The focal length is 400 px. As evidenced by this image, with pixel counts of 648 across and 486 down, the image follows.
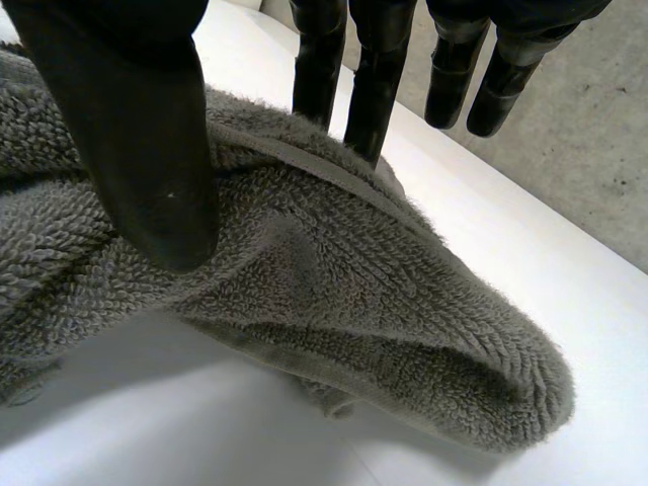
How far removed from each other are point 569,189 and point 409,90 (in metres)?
0.305

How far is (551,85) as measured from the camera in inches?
21.78

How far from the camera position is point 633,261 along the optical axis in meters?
0.525

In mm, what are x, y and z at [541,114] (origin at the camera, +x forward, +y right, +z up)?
(568, 317, 179)

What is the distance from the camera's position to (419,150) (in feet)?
1.864

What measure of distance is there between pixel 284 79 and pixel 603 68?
1.403 feet

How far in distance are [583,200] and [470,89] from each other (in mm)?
239

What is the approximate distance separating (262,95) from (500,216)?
347 mm

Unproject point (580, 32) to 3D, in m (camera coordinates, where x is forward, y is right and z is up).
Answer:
(0.521, 0.343, 0.273)

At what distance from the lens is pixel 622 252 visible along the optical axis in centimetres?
53.1

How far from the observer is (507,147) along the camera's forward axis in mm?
606

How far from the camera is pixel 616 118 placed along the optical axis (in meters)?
0.512

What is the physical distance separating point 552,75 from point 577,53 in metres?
0.037

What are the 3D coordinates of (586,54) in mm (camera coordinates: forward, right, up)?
(520, 351, 244)

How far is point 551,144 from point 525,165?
0.143ft

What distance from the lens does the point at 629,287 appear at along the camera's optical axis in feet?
1.571

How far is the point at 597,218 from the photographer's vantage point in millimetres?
543

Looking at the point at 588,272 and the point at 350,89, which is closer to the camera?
the point at 588,272

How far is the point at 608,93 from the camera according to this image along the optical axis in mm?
512
